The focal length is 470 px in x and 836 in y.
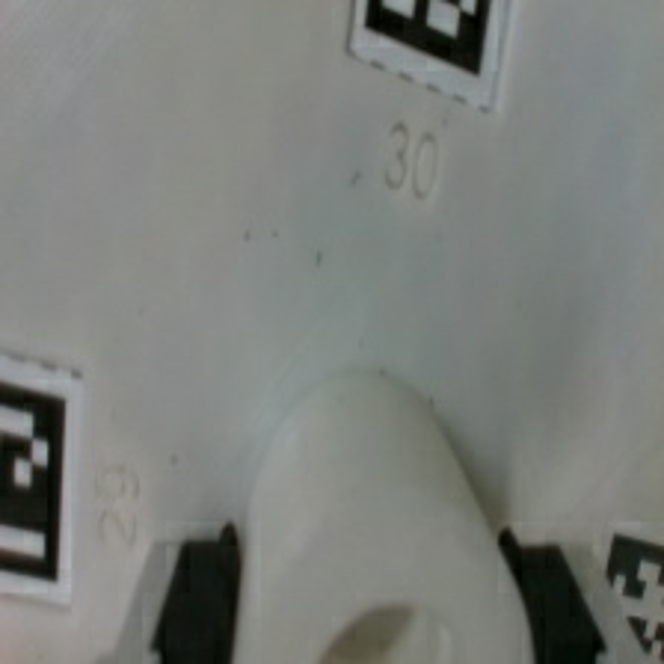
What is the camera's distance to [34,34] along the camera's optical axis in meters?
0.069

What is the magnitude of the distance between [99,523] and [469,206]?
0.072 m

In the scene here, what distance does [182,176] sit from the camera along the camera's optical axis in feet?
0.247

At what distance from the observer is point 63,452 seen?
8.0 centimetres

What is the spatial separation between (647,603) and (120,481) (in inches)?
4.28

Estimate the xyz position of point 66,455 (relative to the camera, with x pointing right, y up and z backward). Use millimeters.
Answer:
(-46, -12, -80)

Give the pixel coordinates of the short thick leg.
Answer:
(363, 505)

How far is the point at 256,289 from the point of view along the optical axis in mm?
80

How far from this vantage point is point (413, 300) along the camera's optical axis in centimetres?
8.3

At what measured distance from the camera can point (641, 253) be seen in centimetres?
8.8

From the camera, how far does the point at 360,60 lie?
0.076 metres

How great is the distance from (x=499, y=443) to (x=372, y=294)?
0.030m

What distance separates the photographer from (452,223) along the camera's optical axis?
0.082 metres

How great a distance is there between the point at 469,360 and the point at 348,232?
27mm

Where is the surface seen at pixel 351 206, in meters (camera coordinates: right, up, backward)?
(0.002, 0.012, -0.080)
